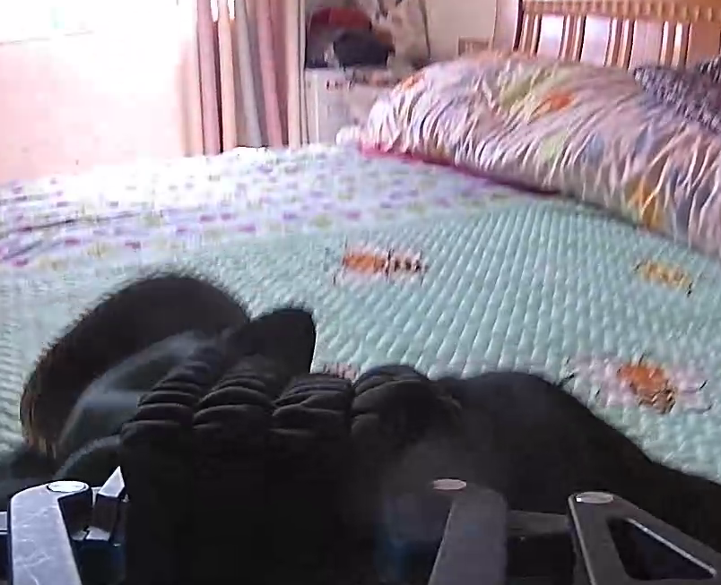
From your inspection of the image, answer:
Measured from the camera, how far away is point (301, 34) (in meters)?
2.502

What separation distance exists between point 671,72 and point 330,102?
1600 millimetres

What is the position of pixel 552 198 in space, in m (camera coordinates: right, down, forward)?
(0.380, -0.182, 1.274)

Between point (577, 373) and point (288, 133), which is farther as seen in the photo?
point (288, 133)

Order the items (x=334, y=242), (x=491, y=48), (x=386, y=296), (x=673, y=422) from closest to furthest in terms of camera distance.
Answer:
(x=673, y=422), (x=386, y=296), (x=334, y=242), (x=491, y=48)

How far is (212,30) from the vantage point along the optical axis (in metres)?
2.423

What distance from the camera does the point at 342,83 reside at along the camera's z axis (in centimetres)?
247.2

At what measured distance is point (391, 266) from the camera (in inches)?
35.43

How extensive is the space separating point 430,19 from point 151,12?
1.120 meters

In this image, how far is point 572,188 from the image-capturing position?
4.025 feet

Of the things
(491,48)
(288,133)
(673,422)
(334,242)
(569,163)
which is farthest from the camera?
(288,133)

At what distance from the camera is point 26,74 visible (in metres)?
2.160

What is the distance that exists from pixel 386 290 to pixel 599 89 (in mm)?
790

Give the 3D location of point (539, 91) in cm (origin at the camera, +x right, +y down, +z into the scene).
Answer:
(41.3, -44.8, 143.7)

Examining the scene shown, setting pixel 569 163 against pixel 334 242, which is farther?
pixel 569 163

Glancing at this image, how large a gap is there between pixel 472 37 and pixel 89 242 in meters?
1.867

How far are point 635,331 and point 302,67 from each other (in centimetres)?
210.5

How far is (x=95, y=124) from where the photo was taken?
235.2 cm

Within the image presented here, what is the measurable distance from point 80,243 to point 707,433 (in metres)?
0.896

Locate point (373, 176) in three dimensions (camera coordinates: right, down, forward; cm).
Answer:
(3.1, -25.0, 145.0)

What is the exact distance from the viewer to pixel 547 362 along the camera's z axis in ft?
2.141

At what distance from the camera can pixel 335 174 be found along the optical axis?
1.480 metres

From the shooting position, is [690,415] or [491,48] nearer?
[690,415]
